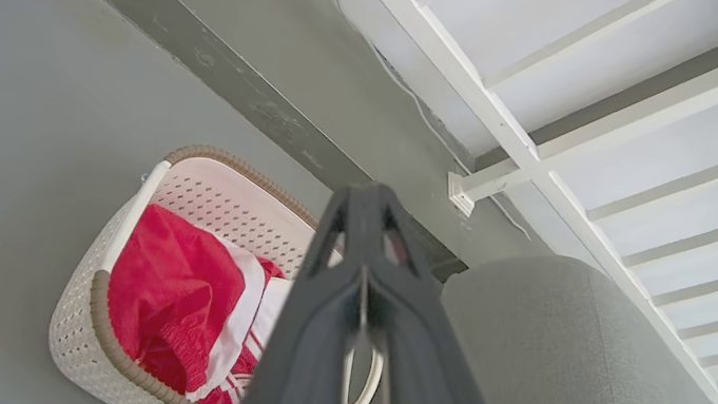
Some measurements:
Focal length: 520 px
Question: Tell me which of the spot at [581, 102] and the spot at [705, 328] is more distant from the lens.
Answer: The spot at [705, 328].

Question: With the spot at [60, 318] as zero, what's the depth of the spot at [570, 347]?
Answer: 0.21m.

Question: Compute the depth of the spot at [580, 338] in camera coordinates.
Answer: 0.62m.

